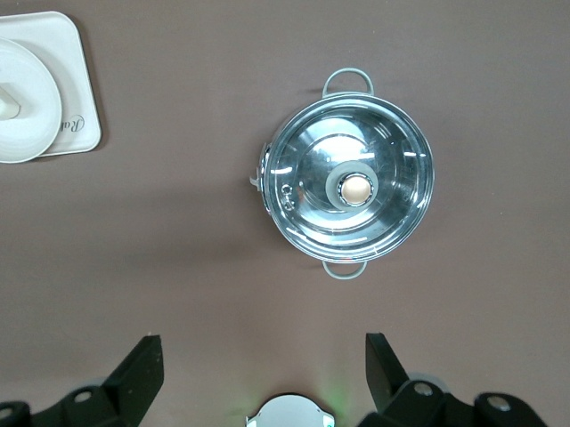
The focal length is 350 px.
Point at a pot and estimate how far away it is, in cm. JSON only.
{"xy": [343, 180], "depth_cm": 44.3}
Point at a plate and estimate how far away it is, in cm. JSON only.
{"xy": [28, 133], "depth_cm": 59.2}
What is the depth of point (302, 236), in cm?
52.6
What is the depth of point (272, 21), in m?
0.558
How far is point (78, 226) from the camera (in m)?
0.635
